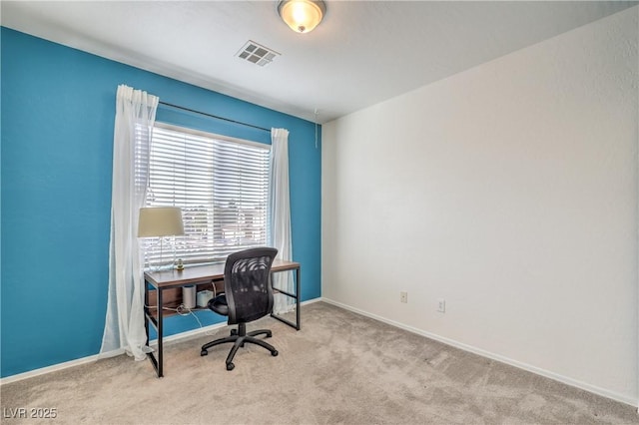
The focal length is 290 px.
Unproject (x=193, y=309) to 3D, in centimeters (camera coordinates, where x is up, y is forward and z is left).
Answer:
(-91, 269, 118)

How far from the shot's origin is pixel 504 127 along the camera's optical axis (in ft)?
8.14

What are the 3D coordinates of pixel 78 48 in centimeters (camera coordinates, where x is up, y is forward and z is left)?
(135, 237, 199)

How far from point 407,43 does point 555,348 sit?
264 centimetres

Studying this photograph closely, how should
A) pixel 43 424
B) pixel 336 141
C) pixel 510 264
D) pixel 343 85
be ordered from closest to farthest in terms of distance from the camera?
pixel 43 424, pixel 510 264, pixel 343 85, pixel 336 141

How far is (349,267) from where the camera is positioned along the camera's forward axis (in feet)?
12.7

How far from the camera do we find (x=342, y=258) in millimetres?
3975

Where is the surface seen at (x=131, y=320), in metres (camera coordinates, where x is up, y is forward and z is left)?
(-0.94, 2.50, 1.64)

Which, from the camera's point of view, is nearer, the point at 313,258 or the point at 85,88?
the point at 85,88

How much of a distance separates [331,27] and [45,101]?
7.51 feet

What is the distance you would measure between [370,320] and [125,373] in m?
2.46

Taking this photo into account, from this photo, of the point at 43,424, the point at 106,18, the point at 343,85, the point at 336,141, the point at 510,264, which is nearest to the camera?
the point at 43,424

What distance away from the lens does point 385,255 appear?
344 centimetres

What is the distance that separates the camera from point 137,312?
2508mm

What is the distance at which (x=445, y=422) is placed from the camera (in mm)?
1739

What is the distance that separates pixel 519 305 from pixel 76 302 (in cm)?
366

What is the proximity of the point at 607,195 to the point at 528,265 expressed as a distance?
720 millimetres

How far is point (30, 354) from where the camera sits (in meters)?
2.18

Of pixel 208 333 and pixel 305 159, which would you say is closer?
pixel 208 333

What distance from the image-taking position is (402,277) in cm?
325

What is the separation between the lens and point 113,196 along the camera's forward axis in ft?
8.03

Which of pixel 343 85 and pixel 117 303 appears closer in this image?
pixel 117 303

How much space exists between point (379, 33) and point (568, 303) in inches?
97.5
